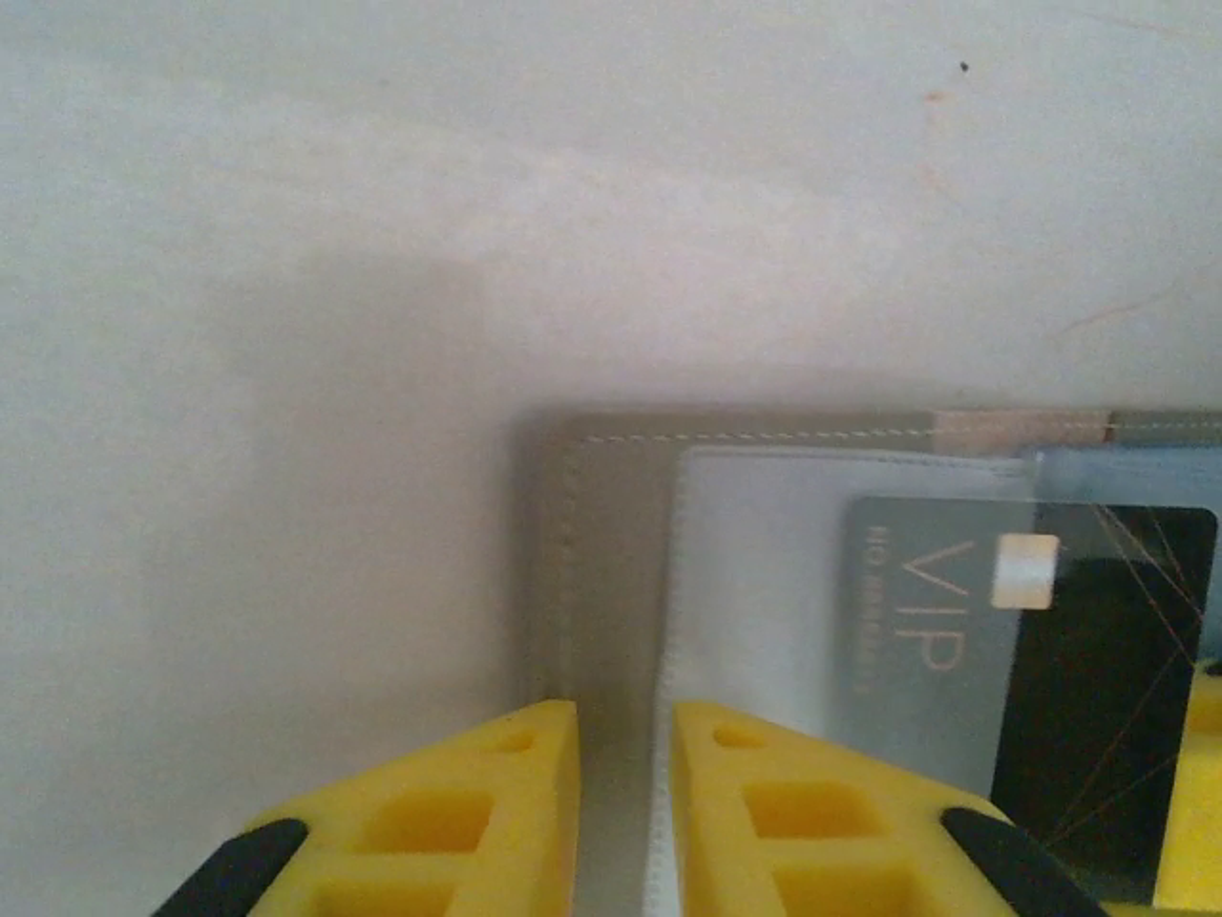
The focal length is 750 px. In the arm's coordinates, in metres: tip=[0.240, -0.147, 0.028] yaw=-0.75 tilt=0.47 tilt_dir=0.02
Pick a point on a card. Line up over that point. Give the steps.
Card: pixel (1016, 639)
Going straight down, the gripper lands at: (605, 710)
Error right in the image ≈ 0.060 m
Error up in the image ≈ 0.006 m
Image right, in the arm's axes = (cos(yaw), sin(yaw)) = (cos(-0.75), sin(-0.75)) = (0.732, -0.682)
Image up, in the arm's axes = (-sin(yaw), cos(yaw)) = (0.682, 0.732)
Move = error right × image right + error up × image up = 0.060 × (0.732, -0.682) + 0.006 × (0.682, 0.732) = (0.048, -0.037) m
New position = tip + move = (0.240, -0.147) + (0.048, -0.037) = (0.288, -0.184) m
Length of the move = √(0.048² + (-0.037)²) = 0.061 m
Lined up to begin with (within 0.02 m)? 0.061 ≥ 0.02, so no
